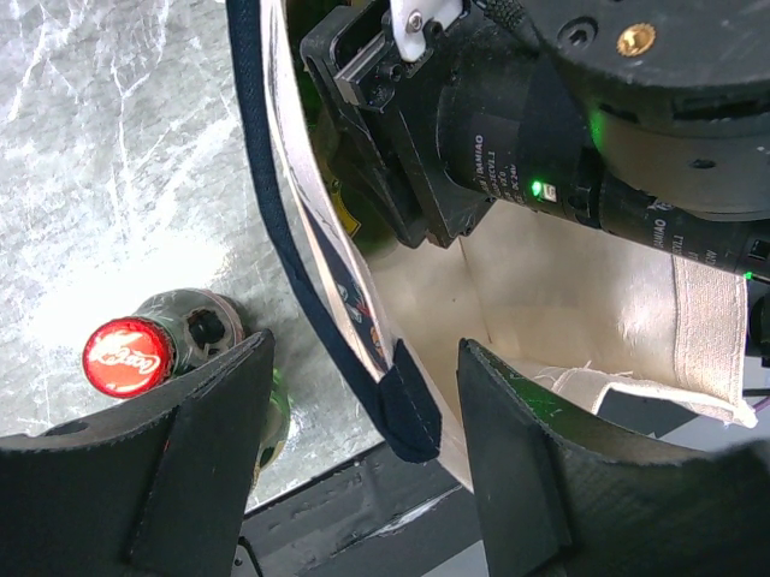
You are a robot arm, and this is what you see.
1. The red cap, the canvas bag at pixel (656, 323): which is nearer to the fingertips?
the red cap
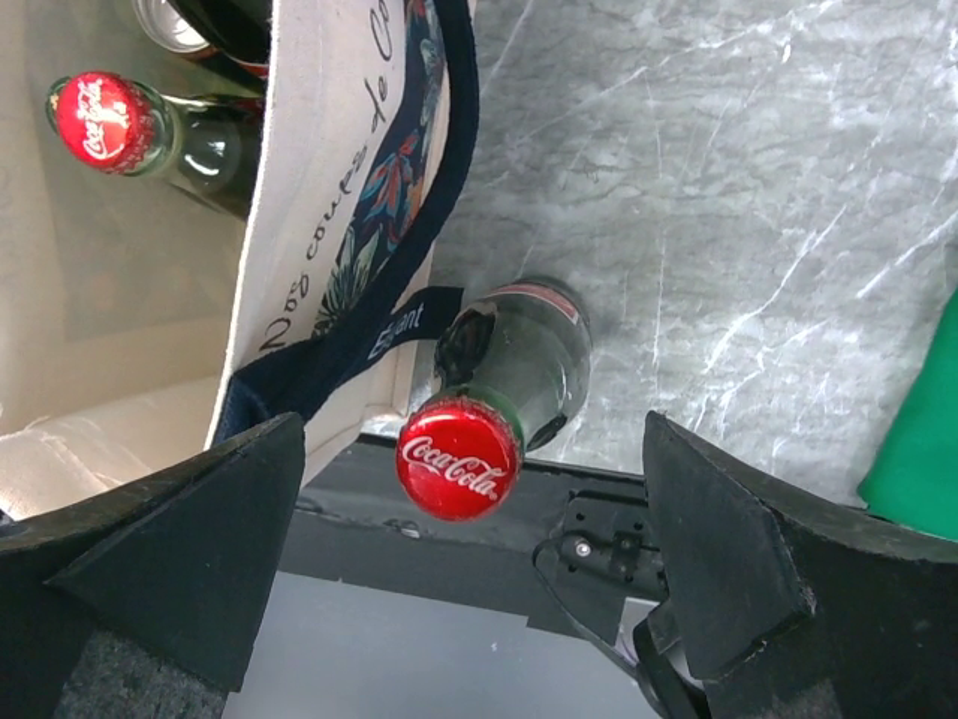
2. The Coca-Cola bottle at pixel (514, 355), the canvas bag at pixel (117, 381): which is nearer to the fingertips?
the Coca-Cola bottle
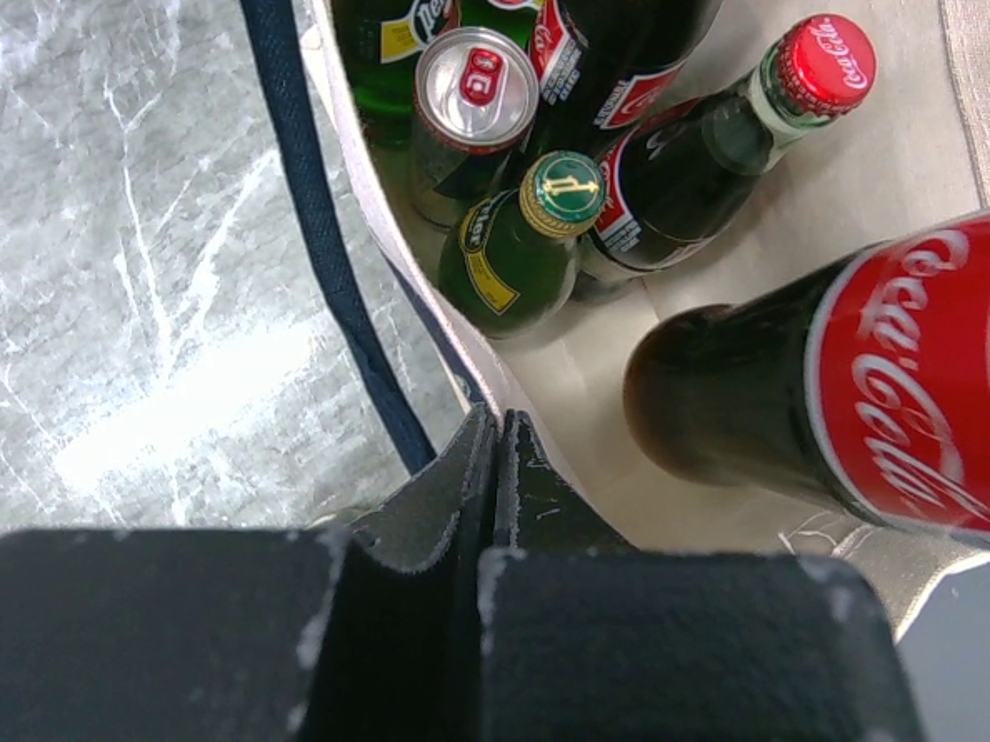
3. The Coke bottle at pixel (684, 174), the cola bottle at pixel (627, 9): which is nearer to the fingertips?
the Coke bottle
